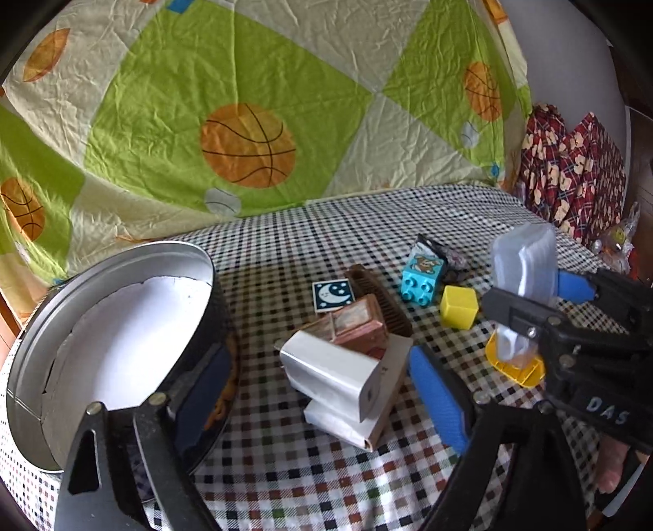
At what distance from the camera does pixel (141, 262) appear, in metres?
~0.251 m.
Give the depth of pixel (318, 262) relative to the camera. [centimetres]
~29.6 cm.
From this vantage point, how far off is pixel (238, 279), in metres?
~0.281 m.
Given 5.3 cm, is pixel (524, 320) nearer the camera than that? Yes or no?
No.
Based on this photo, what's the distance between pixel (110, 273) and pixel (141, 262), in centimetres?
~5.1 cm.
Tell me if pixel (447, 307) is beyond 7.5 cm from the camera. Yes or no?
Yes.
